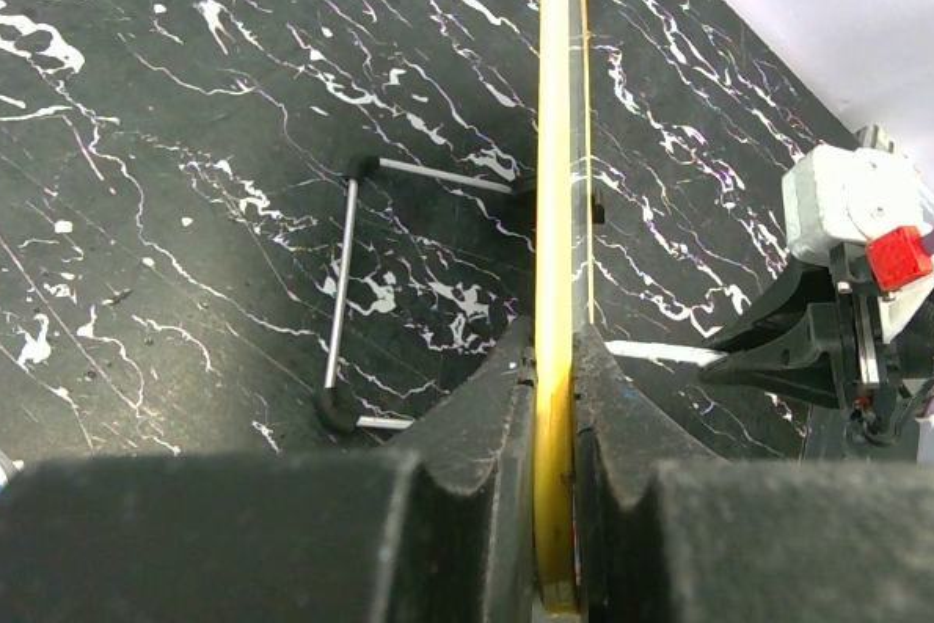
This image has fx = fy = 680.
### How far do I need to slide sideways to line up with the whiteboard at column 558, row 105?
0.1cm right

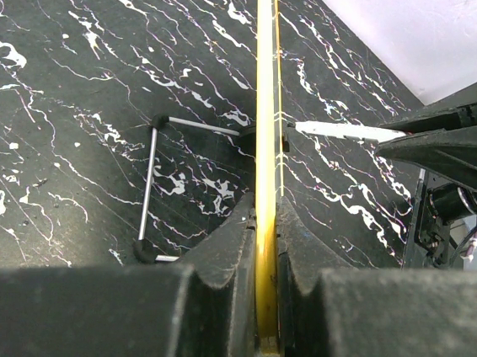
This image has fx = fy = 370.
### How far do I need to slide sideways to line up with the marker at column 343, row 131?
5.0cm right

